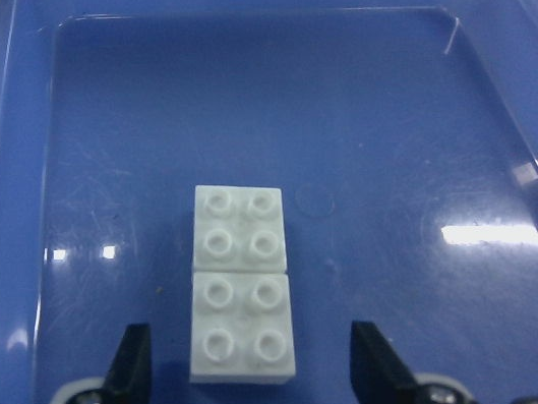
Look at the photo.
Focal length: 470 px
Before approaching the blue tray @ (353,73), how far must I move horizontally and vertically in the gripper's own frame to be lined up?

Right 5.7 centimeters and up 9.9 centimeters

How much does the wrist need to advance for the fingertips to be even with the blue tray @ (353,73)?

Around 8.8 centimeters

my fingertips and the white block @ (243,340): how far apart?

Around 1.3 centimeters

